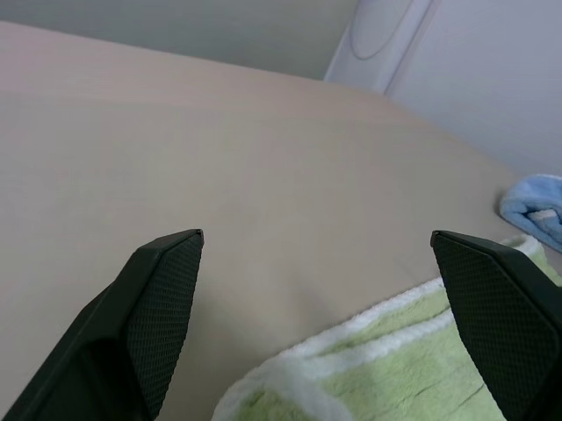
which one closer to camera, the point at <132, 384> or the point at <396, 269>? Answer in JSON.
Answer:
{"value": "point at <132, 384>"}
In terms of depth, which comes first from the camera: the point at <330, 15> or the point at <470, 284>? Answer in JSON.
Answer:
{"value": "point at <470, 284>"}
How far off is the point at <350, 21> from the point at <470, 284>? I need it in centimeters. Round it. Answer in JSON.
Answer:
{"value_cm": 93}
